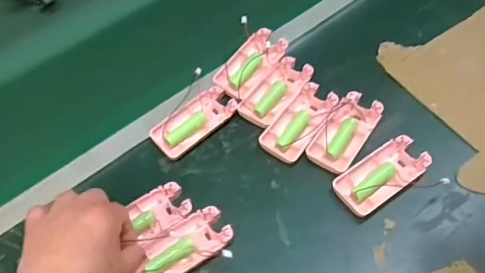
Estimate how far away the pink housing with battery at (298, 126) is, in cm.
50.4
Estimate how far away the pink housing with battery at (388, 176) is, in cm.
46.4
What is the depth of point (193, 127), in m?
0.508
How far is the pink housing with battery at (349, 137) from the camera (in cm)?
49.6
